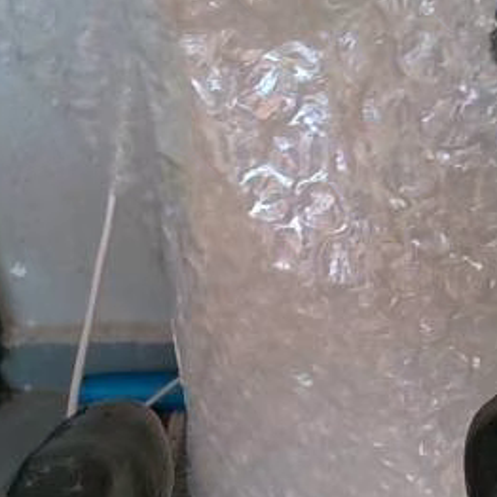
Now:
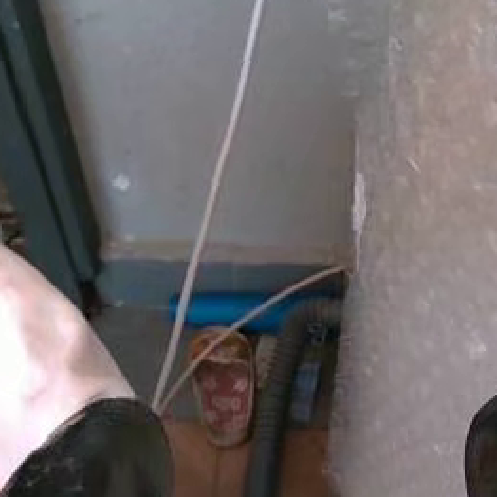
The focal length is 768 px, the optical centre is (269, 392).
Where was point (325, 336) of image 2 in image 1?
hidden
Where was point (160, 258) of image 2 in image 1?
[63, 342]
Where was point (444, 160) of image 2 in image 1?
[230, 329]
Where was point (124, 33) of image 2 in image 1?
[9, 126]
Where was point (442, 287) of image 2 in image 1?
[254, 442]
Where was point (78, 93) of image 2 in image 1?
out of view
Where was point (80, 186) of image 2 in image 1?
out of view
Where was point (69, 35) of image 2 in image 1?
out of view
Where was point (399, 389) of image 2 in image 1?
out of view
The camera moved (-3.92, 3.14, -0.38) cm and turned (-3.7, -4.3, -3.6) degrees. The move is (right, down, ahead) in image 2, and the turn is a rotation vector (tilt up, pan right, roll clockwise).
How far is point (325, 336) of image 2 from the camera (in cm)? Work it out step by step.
Same point in image 1: hidden, so can't triangulate
Estimated depth ≈ 94.2 cm
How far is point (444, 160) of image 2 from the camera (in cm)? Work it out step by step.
Same point in image 1: (230, 329)
Lens distortion: small
Without the rotation = (230, 329) rotated by (3.7, 4.3, 3.6) degrees = (293, 278)
Parallax in x = 293 − 444 = -151 px
Pixels from centre = 293 − 269 = 24 px
Depth = (focal length × move right − pixels from centre × move ahead) / parallax = (768 × (-3.92) − 24 × (-0.38)) / (-151) = (-3010.56 − (-9.12)) / (-151) = -3001.44 / (-151) = 19.9 cm
